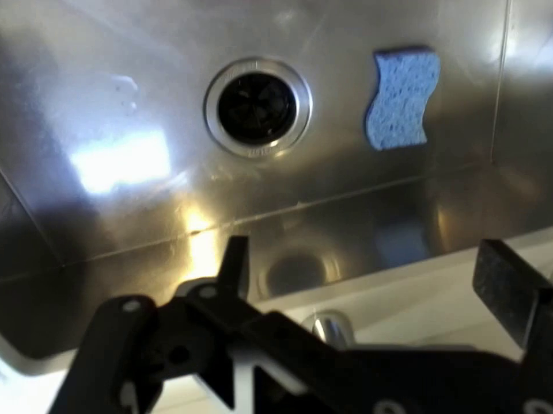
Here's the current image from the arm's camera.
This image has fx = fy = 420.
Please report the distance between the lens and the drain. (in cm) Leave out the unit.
46.9
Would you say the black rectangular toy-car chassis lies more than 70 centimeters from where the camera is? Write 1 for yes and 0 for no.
Not in view.
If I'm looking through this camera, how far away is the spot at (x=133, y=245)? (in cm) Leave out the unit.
53.3
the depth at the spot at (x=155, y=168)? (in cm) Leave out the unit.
48.5
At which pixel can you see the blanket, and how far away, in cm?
Blanket not visible.
